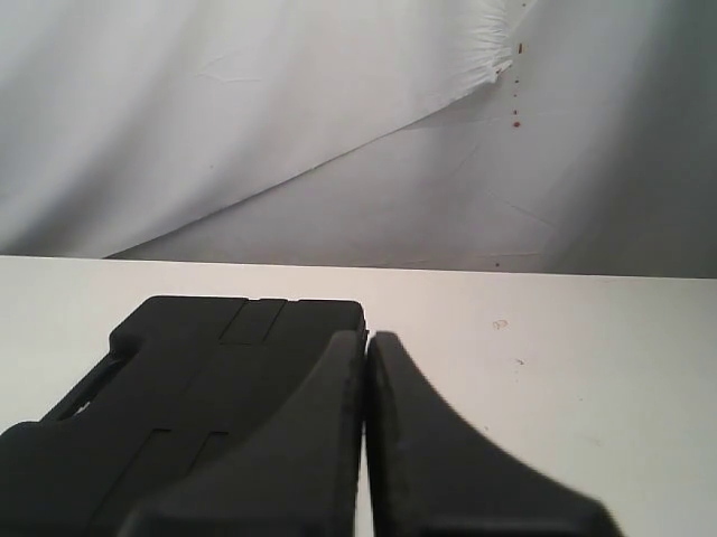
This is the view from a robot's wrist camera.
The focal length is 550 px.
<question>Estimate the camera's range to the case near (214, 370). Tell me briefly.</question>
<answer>The case near (214, 370) is at a depth of 42.4 centimetres.</answer>
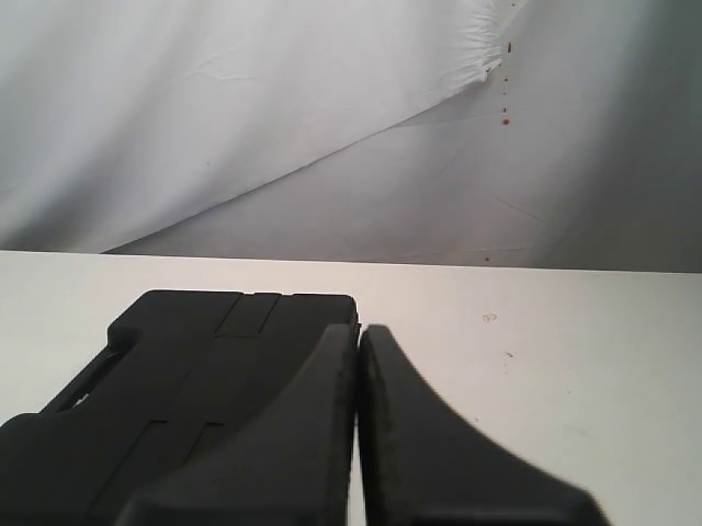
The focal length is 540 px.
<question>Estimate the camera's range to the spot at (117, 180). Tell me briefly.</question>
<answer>The spot at (117, 180) is at a depth of 97.1 centimetres.</answer>
